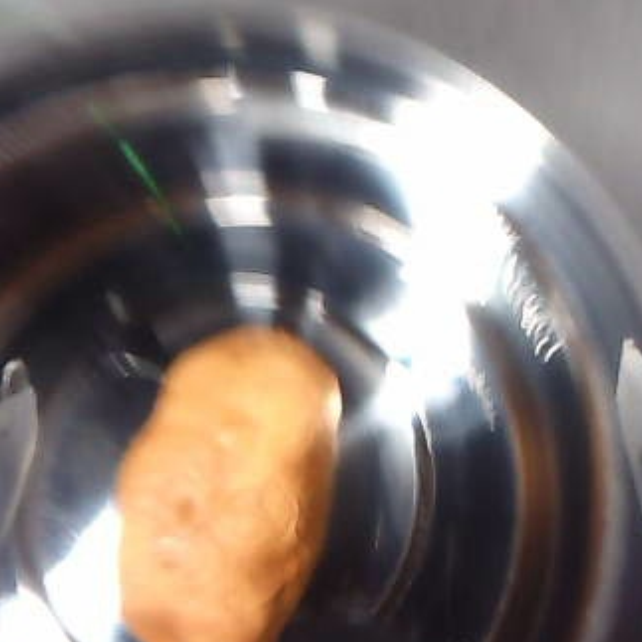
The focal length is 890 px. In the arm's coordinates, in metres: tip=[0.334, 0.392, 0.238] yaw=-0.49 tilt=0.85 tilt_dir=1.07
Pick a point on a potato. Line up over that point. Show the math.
Potato: at (229, 497)
Going straight down, the gripper lands at: (319, 523)
Gap right in the picture ≈ -0.023 m
Gap up in the picture ≈ 0.003 m
Picture right, in the arm's axes = (cos(yaw), sin(yaw)) = (cos(-0.49), sin(-0.49)) = (0.882, -0.471)
Picture up, in the arm's axes = (-sin(yaw), cos(yaw)) = (0.471, 0.882)
Move = gap right × picture right + gap up × picture up = -0.023 × (0.882, -0.471) + 0.003 × (0.471, 0.882) = (-0.019, 0.013) m
Target = tip + move = (0.334, 0.392) + (-0.019, 0.013) = (0.315, 0.405) m
Length of the move = √((-0.019)² + 0.013²) = 0.023 m
Lined up before the move (within 0.02 m)? 0.023 ≥ 0.02, so no
